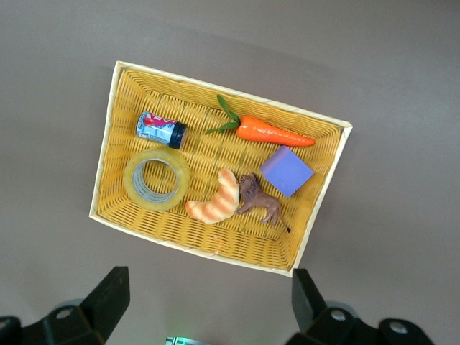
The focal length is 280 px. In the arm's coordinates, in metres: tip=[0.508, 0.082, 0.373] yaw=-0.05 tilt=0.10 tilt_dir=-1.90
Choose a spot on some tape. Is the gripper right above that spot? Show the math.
Tape: pixel (151, 200)
Where the gripper would land: (229, 164)
Offset right in the picture: about -0.138 m
Offset up in the picture: about -0.056 m
Picture right, in the arm's axes = (cos(yaw), sin(yaw)) = (cos(-0.05), sin(-0.05)) = (0.999, -0.050)
Picture up, in the arm's axes = (-sin(yaw), cos(yaw)) = (0.050, 0.999)
Move = offset right * picture right + offset up * picture up = -0.138 * (0.999, -0.050) + (-0.056) * (0.050, 0.999) = (-0.141, -0.049) m
Target = tip + move = (0.508, 0.082) + (-0.141, -0.049) = (0.367, 0.033) m
Length of the move = sqrt((-0.141)^2 + (-0.049)^2) = 0.149 m
Lined up (within 0.02 m)? 0.149 >= 0.02, so no
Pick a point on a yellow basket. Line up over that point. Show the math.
Yellow basket: pixel (240, 241)
Where the gripper would land: (229, 164)
Offset right in the picture: about 0.020 m
Offset up in the picture: about -0.146 m
Picture right, in the arm's axes = (cos(yaw), sin(yaw)) = (cos(-0.05), sin(-0.05)) = (0.999, -0.050)
Picture up, in the arm's axes = (-sin(yaw), cos(yaw)) = (0.050, 0.999)
Move = offset right * picture right + offset up * picture up = 0.020 * (0.999, -0.050) + (-0.146) * (0.050, 0.999) = (0.013, -0.147) m
Target = tip + move = (0.508, 0.082) + (0.013, -0.147) = (0.521, -0.065) m
Length of the move = sqrt(0.013^2 + (-0.147)^2) = 0.148 m
Lined up before the move (within 0.02 m)? 0.148 >= 0.02, so no
